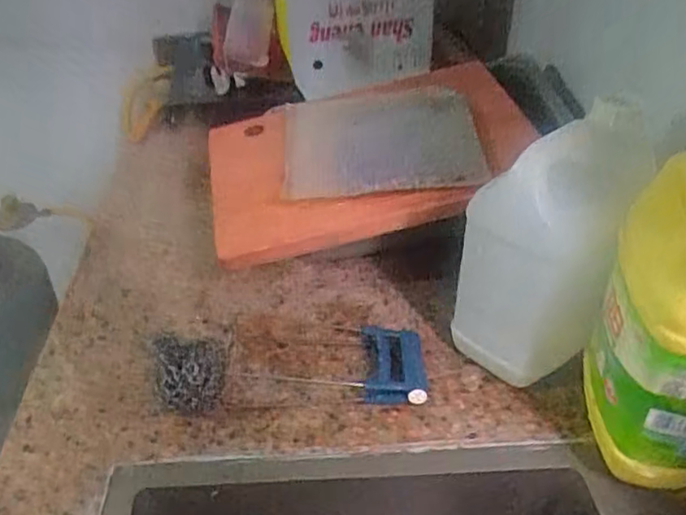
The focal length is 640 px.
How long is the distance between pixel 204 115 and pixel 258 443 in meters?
0.584

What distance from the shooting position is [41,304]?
1179 millimetres

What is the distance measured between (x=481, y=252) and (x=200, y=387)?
0.840 feet

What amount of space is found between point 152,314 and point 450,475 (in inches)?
13.44

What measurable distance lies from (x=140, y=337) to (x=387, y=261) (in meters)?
0.275

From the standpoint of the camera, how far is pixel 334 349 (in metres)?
0.610

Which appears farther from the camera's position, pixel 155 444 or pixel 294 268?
pixel 294 268

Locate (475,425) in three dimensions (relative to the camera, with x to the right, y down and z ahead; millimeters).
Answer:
(110, 140, 547)

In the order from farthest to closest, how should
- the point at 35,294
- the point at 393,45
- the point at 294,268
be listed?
the point at 35,294
the point at 393,45
the point at 294,268

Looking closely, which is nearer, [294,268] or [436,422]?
[436,422]

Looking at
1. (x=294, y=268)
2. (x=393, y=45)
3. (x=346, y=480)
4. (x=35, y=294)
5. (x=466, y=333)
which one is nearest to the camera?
(x=346, y=480)

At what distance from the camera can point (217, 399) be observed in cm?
52.7

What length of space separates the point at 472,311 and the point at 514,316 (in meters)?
0.039

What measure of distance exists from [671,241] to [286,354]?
1.089 ft

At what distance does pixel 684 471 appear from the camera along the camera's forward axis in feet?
1.541

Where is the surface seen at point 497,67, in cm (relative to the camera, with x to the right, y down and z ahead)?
(19.2, -23.8, 81.7)

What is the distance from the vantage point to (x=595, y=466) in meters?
0.514

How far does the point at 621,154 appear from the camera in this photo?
538 millimetres

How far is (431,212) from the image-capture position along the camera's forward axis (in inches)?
24.44

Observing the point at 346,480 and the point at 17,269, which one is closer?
the point at 346,480

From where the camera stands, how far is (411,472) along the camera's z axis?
0.510 m

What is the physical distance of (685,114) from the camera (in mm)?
569

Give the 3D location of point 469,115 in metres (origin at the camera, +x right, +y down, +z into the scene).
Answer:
(0.126, -0.143, 0.653)
